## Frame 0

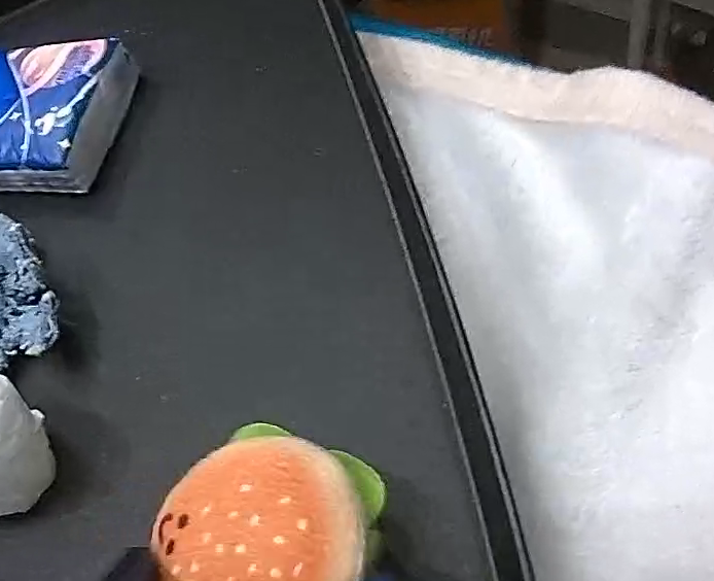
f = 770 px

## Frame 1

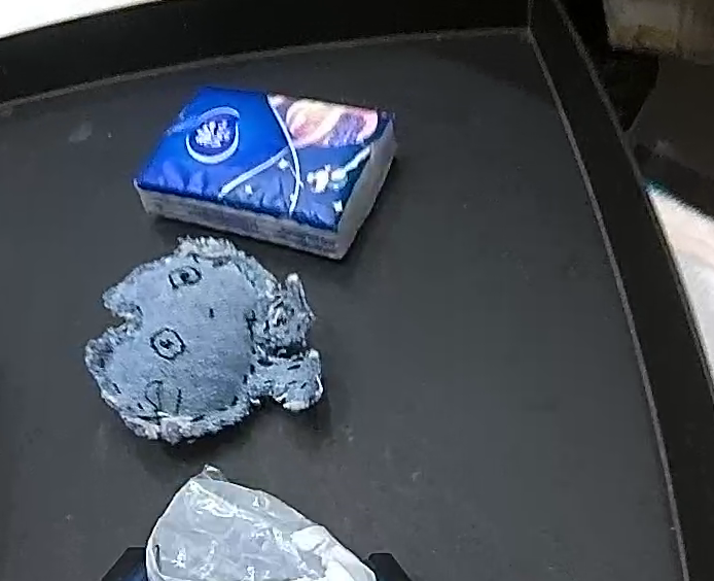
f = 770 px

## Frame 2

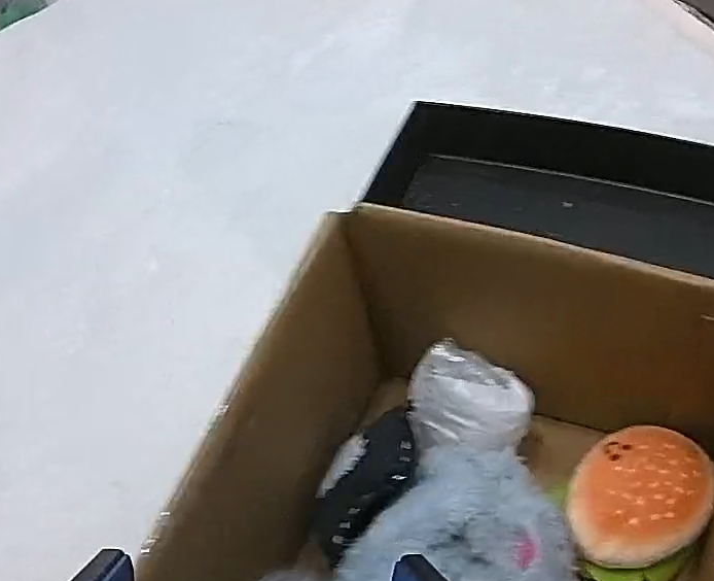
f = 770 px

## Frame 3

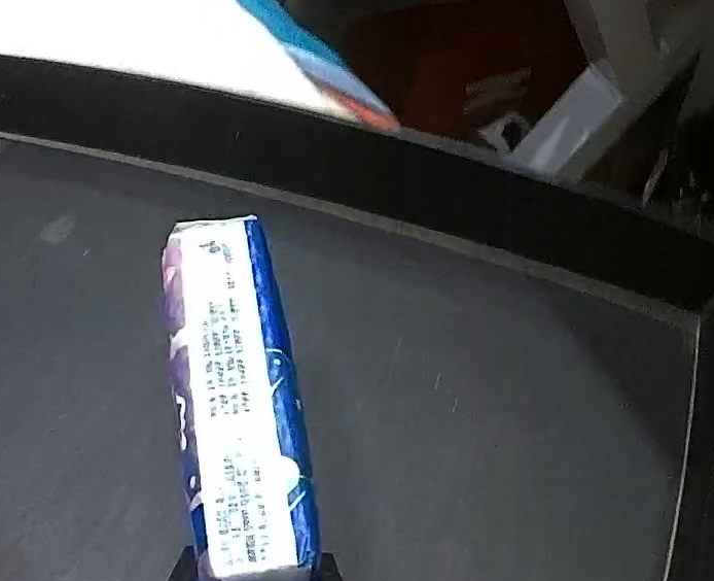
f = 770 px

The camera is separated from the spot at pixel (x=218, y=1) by 276 millimeters.
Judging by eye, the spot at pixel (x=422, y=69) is 557 millimeters from the camera.
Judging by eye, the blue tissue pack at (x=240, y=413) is 115 millimeters from the camera.
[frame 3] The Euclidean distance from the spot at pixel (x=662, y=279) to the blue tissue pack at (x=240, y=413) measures 137 millimeters.
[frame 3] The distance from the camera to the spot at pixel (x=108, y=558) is 161 millimeters.
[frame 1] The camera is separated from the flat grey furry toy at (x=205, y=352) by 203 millimeters.
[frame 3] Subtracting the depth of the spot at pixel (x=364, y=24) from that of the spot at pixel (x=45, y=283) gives -220 millimeters.
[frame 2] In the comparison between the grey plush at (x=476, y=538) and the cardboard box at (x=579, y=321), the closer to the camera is the grey plush.
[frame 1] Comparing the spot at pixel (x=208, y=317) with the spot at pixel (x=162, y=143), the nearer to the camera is the spot at pixel (x=208, y=317).
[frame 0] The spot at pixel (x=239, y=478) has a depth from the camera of 127 millimeters.
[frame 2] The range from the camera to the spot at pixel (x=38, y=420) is 342 millimeters.
